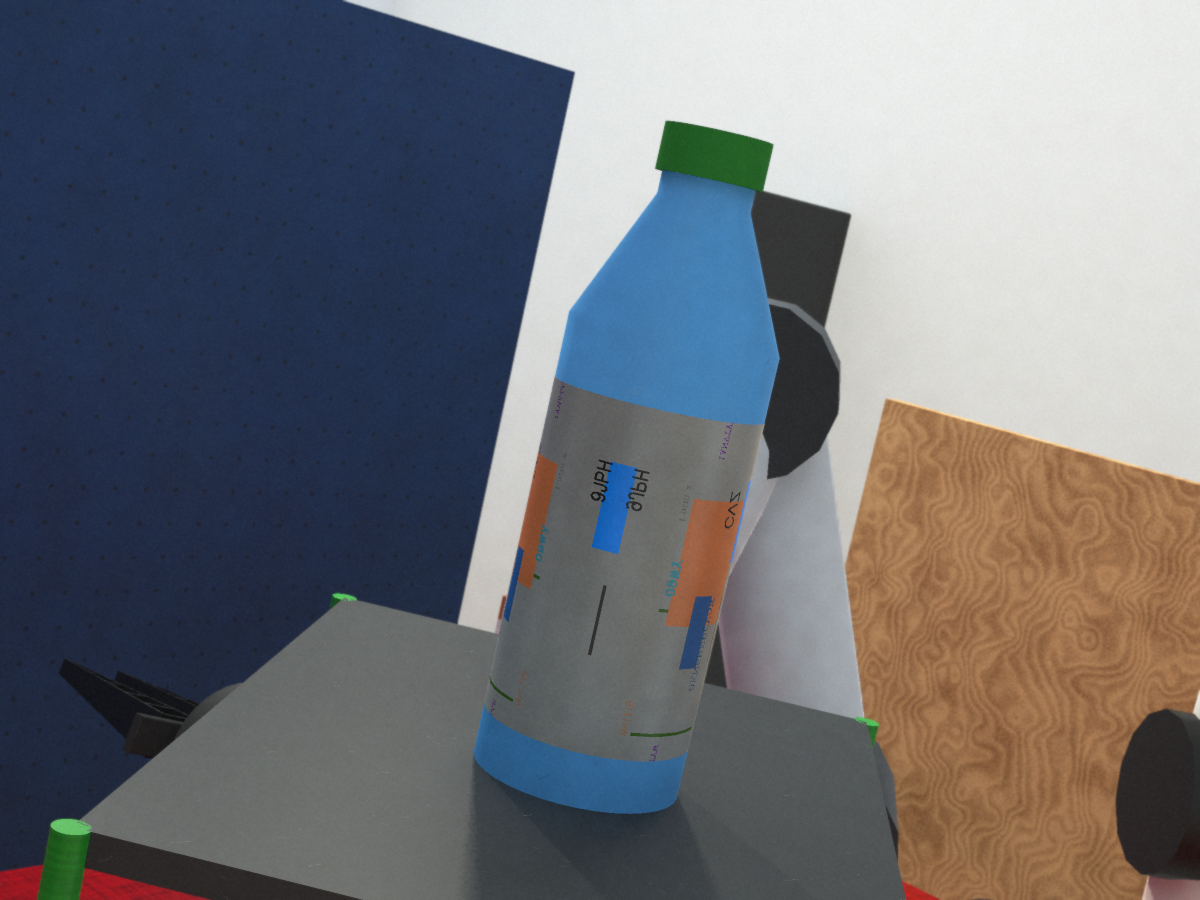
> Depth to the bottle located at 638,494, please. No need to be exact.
46 cm
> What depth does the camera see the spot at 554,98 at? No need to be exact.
160 cm
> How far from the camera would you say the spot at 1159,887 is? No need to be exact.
100 cm
